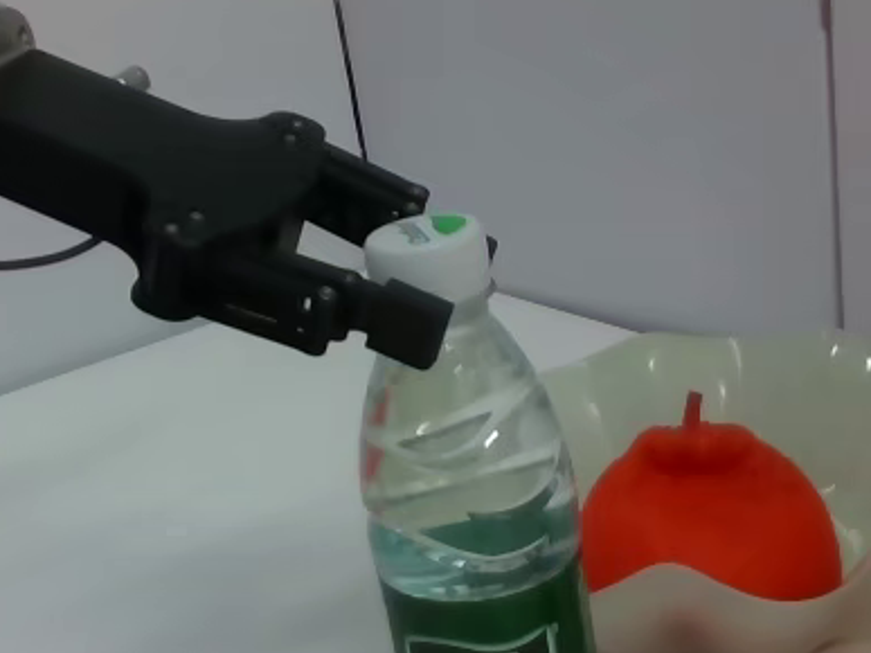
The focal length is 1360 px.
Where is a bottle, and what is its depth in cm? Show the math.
Position in the image: (467, 471)
Edges: (372, 538), (576, 504)
Span in the image = sqrt((576 - 372)^2 + (538 - 504)^2) = 207 px
True span: about 5.8 cm
Distance from the camera = focal length * true span / span in the image = 1360 * 5.8 / 207 = 38.1 cm
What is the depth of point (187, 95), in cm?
89.3
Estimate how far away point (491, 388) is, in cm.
36.6
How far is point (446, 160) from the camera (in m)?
0.883
